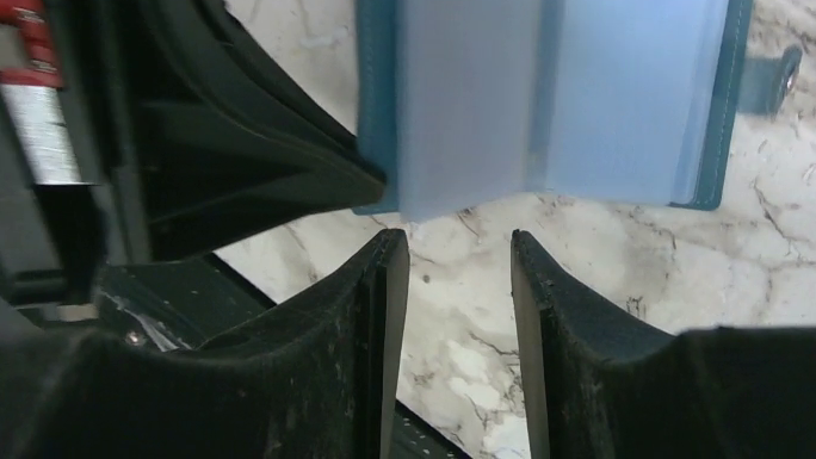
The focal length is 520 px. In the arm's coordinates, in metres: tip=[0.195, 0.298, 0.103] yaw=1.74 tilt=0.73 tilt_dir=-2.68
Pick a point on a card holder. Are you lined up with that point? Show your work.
Card holder: at (568, 131)
Going straight down, the gripper lands at: (503, 195)
Offset right in the image ≈ 0.025 m
Offset up in the image ≈ 0.025 m
Image right, in the arm's axes = (cos(yaw), sin(yaw)) = (cos(1.74), sin(1.74)) = (-0.168, 0.986)
Image up, in the arm's axes = (-sin(yaw), cos(yaw)) = (-0.986, -0.168)
Move = offset right * image right + offset up * image up = 0.025 * (-0.168, 0.986) + 0.025 * (-0.986, -0.168) = (-0.029, 0.020) m
New position = tip + move = (0.195, 0.298) + (-0.029, 0.020) = (0.166, 0.318) m
Distance to move = sqrt((-0.029)^2 + 0.020^2) = 0.035 m
Lined up (within 0.02 m)? 0.035 >= 0.02, so no
